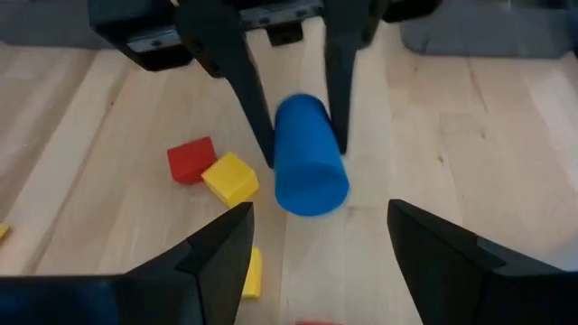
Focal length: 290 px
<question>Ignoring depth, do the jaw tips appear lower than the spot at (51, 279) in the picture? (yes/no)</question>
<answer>no</answer>
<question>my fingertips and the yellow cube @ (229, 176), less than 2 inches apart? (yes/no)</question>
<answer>no</answer>
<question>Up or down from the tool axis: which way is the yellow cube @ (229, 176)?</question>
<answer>down</answer>
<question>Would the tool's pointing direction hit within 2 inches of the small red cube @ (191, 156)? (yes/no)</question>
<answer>no</answer>
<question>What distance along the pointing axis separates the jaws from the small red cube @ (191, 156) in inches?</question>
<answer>5.2</answer>
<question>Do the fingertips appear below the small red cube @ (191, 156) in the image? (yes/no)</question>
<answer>yes</answer>
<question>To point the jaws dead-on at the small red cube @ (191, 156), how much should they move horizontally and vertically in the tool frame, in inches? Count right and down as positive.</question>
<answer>-3.6, 0.9</answer>
